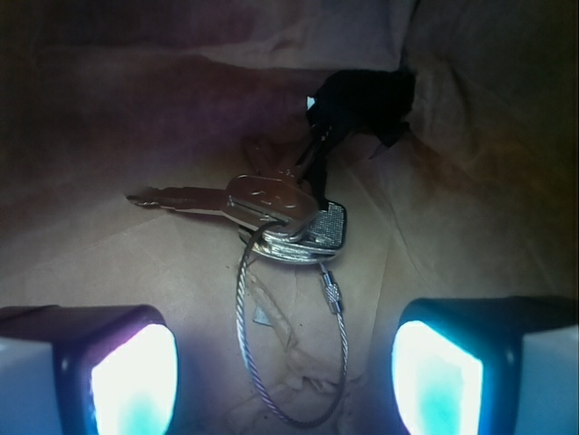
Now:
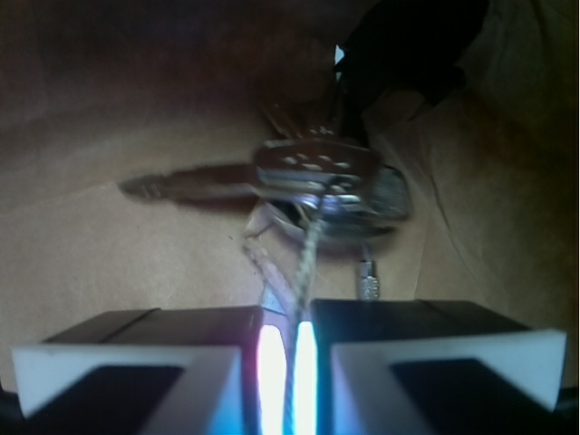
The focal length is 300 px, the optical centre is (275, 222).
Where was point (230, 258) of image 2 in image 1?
[229, 284]
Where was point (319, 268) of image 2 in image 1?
[299, 287]
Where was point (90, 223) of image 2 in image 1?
[117, 264]
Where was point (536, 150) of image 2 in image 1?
[474, 183]
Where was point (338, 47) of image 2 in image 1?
[309, 97]
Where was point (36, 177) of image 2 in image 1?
[69, 229]
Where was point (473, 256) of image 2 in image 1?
[427, 269]
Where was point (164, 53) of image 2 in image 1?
[163, 120]
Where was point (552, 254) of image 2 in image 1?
[493, 265]
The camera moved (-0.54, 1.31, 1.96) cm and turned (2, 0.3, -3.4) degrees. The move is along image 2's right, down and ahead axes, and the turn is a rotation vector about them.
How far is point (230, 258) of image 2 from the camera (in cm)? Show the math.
Same point in image 1: (229, 284)
Lens distortion: small
Corrected for the turn = (229, 284) rotated by (-2, -0.3, 3.4) degrees = (223, 292)
Parallax in y = 292 - 258 = 34 px
Pixels from centre = 292 - 222 = 70 px
Depth = (focal length · move down - pixels from centre · move ahead) / parallax = (300 · 1.31 - 70 · 1.96) / 34 = (393 - 137.2) / 34 = 255.8 / 34 = 7.5 cm
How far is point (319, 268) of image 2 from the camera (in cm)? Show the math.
Same point in image 1: (299, 287)
Lens distortion: small
Corrected for the turn = (299, 287) rotated by (-2, -0.3, 3.4) degrees = (293, 299)
Parallax in y = 299 - 268 = 31 px
Pixels from centre = 299 - 222 = 77 px
Depth = (focal length · move down - pixels from centre · move ahead) / parallax = (300 · 1.31 - 77 · 1.96) / 31 = (393 - 150.92) / 31 = 242.08 / 31 = 7.8 cm
